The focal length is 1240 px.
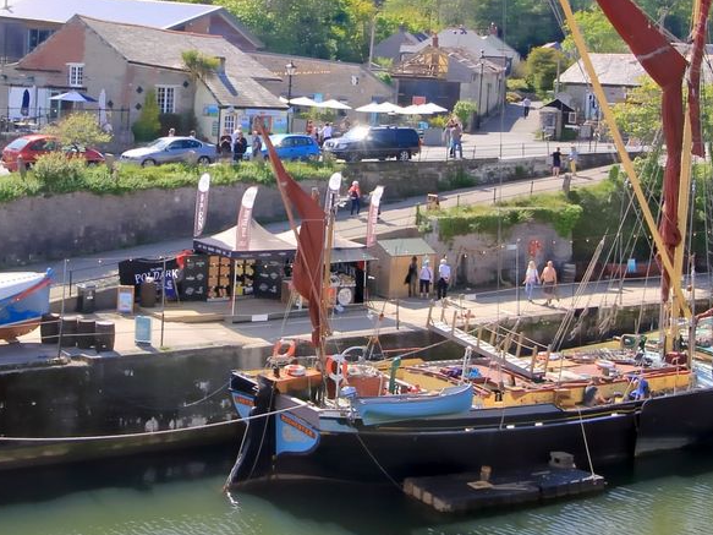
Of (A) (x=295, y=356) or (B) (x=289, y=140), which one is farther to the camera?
(B) (x=289, y=140)

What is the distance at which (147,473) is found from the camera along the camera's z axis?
25.4 m

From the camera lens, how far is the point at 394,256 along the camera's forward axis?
32.9 metres

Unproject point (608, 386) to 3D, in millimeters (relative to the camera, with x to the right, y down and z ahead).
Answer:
(5523, 2591, 27470)

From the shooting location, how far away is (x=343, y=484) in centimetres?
2500

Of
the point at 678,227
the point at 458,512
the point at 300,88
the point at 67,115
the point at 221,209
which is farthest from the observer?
the point at 300,88

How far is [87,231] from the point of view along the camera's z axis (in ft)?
108

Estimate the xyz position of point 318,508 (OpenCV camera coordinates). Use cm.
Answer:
(-74, 463, 2410)

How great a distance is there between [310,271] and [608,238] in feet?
53.5

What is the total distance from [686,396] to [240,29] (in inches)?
1747

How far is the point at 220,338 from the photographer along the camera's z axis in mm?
27653

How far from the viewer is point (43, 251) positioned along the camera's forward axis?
32.1m

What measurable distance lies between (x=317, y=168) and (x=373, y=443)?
16.1 metres

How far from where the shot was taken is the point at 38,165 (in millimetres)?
32013

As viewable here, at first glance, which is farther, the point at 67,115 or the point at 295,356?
the point at 67,115

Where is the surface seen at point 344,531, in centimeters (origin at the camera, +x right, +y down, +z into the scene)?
(-23, 489, 2325)

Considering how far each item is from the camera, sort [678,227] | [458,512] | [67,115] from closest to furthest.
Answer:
[458,512] < [678,227] < [67,115]

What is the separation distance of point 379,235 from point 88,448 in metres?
12.0

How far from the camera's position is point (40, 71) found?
158 ft

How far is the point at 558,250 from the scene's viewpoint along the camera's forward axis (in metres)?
37.9

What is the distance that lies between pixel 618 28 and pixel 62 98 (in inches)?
924

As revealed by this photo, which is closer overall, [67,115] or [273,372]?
[273,372]

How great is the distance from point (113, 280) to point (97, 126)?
421 inches
